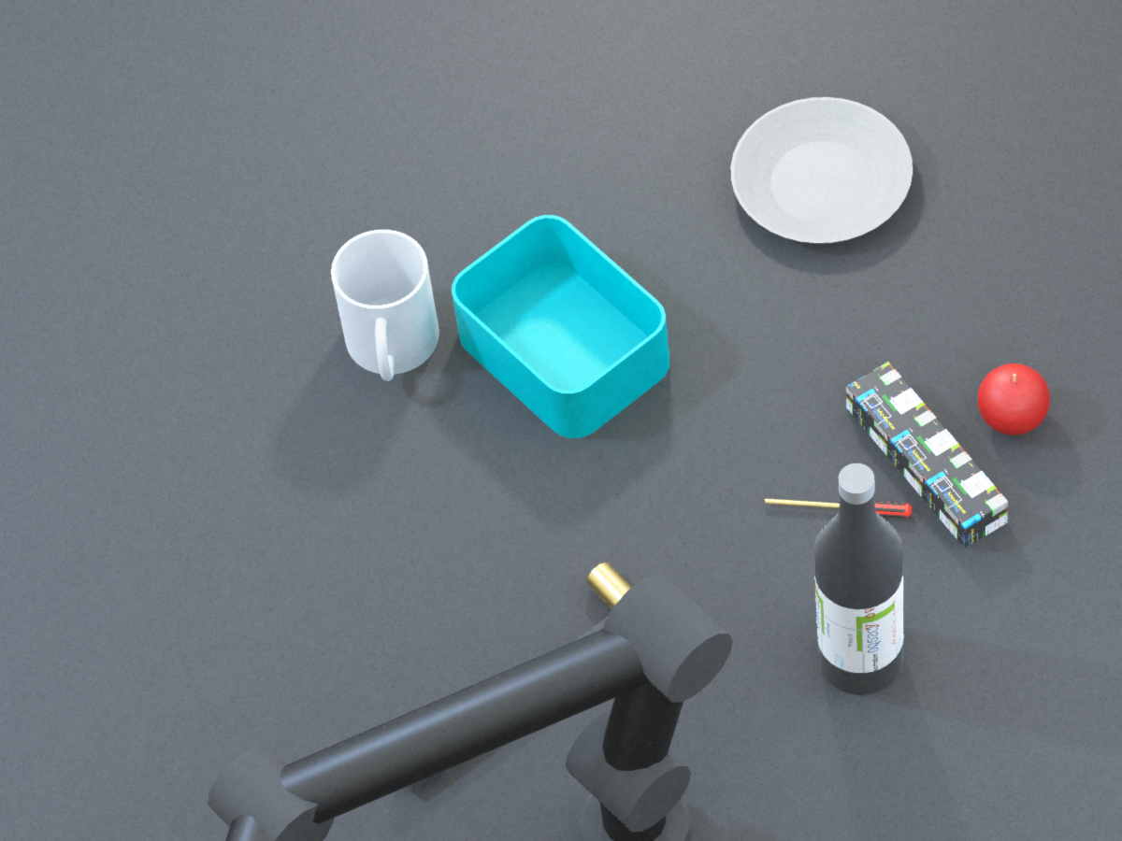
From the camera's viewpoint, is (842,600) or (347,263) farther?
(347,263)

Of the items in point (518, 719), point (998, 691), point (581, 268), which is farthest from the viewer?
point (581, 268)

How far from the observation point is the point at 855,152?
12.845ft

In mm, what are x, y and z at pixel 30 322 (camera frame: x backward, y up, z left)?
(-3883, 94, 511)

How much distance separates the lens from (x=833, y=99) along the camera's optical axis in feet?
12.885

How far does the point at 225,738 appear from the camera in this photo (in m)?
3.615

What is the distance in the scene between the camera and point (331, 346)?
3.841 meters

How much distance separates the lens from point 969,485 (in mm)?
3658

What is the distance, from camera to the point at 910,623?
362.7cm

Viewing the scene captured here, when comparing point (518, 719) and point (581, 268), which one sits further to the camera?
point (581, 268)

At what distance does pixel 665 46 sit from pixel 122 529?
74.6 cm

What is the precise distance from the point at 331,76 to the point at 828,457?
2.212 feet

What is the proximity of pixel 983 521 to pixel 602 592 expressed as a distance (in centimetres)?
35.0

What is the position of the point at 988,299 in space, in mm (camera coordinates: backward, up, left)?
(-3814, 115, -405)

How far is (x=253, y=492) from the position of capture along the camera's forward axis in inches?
147.89

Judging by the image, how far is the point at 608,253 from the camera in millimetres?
3876

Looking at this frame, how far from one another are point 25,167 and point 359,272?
396 mm
